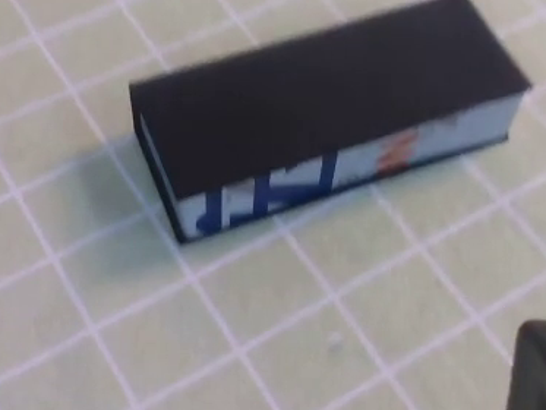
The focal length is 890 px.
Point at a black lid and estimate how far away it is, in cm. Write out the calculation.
Pixel: (236, 117)
Endpoints: (154, 141), (498, 41)
Span in pixels = √((498 − 154)² + (141 − 41)²) = 358 px
Physical span ≈ 16.7 cm
Depth = focal length × physical span / span in pixels = 890 × 16.7 / 358 = 41.5 cm
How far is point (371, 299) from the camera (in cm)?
38.3
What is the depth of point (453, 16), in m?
0.42
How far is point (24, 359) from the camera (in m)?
0.36
